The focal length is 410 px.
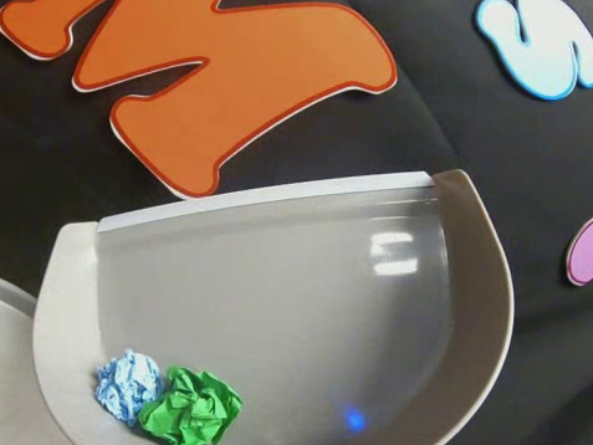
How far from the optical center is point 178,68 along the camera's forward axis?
0.413 metres

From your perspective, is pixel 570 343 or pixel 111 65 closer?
pixel 111 65

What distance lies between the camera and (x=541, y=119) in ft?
1.572

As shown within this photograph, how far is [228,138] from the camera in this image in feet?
1.507

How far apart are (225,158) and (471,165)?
12.65 inches

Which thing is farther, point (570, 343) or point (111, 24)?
point (570, 343)

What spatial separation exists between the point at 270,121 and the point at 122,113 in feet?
0.568

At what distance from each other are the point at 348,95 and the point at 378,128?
2.30 inches

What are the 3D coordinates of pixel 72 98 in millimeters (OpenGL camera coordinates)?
(-257, 189, -412)

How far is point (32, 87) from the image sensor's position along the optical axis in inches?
15.35

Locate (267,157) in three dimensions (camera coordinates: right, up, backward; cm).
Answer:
(-3.2, 9.0, -47.5)

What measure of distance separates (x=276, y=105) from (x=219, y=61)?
0.283ft

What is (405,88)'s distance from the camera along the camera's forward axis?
0.445m

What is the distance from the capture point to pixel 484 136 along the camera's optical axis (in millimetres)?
479

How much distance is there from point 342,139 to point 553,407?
649 mm

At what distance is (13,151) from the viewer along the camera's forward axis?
431 millimetres

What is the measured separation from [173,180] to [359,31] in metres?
0.303

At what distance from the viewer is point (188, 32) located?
0.385 meters

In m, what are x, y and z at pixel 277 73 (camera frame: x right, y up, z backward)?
(-0.015, 0.191, -0.421)

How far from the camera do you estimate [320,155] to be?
48.0 cm
